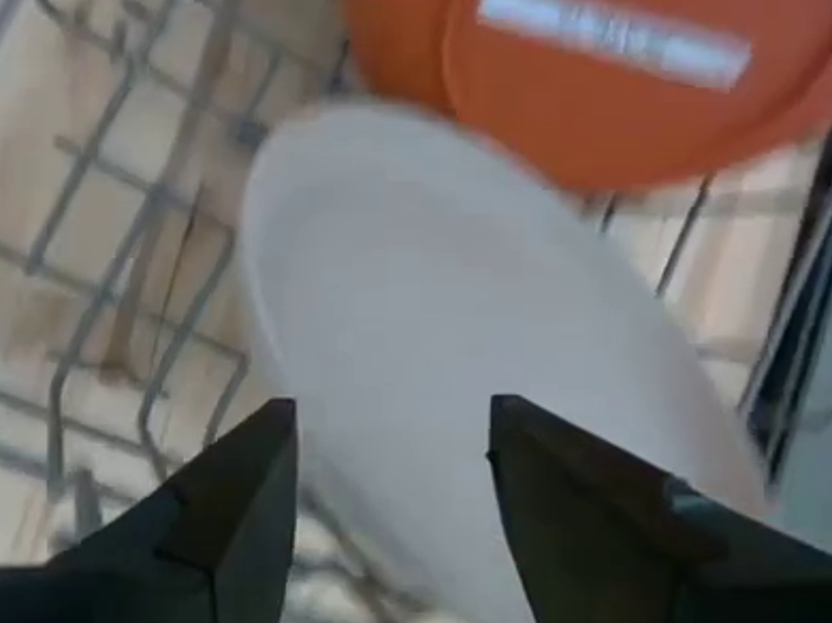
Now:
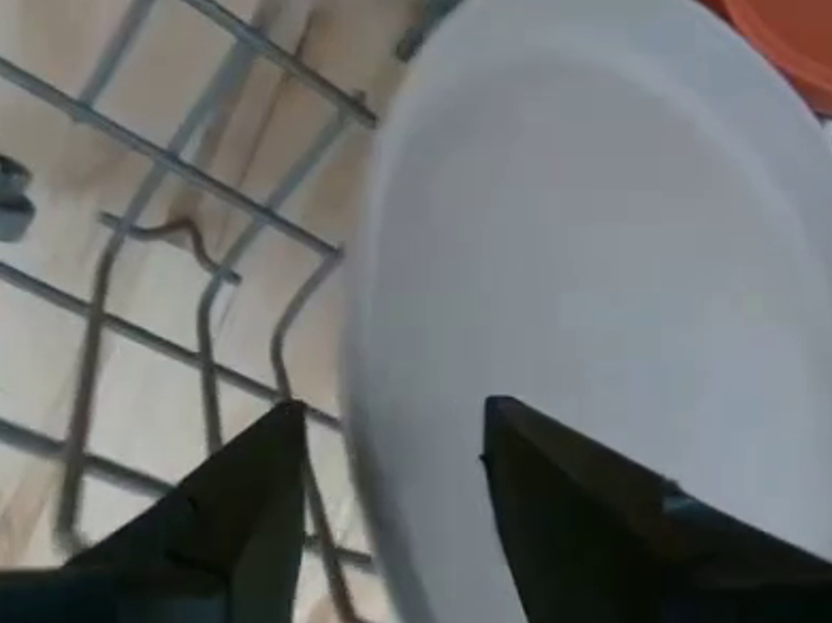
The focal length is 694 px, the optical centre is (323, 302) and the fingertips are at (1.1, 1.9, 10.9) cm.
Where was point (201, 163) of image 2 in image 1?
[130, 295]
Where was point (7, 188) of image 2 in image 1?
out of view
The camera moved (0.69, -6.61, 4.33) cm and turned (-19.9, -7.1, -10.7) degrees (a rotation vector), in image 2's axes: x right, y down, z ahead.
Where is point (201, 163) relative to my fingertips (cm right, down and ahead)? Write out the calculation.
Same point in image 1: (130, 295)
Lens distortion: small
With the camera's turn undone = (130, 295) rotated by (19.9, 7.1, 10.7) degrees = (238, 17)
Shift in y = 17 - 163 = -146 px
Pixels from centre = 17 - 302 = -285 px
Depth = (focal length * move down - pixels from centre * move ahead) / shift = (694 * (-6.61) - (-285) * 4.33) / (-146) = (-4587.34 - (-1234.05)) / (-146) = -3353.29 / (-146) = 23.0 cm
Right of the camera = (x - centre x) * depth / focal length = (201 - 323) * 23.0 / 694 = -4.0 cm
Down from the camera = (y - centre y) * depth / focal length = (163 - 302) * 23.0 / 694 = -4.6 cm
Offset = (right, down, depth) - fingertips = (-4.0, -4.6, 23.0) - (1.1, 1.9, 10.9) = (-5.1, -6.5, 12.1) cm
Is that point where the fingertips would close? no
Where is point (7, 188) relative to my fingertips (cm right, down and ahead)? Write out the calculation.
Same point in image 1: out of view, so can't triangulate
Depth ~ 22.4 cm
Right of the camera = (x - centre x) * depth / focal length = (7 - 323) * 22.4 / 694 = -10.2 cm
Down from the camera = (y - centre y) * depth / focal length = (188 - 302) * 22.4 / 694 = -3.7 cm
Offset = (right, down, depth) - fingertips = (-10.2, -3.7, 22.4) - (1.1, 1.9, 10.9) = (-11.3, -5.6, 11.5) cm
Is that point where the fingertips would close? no
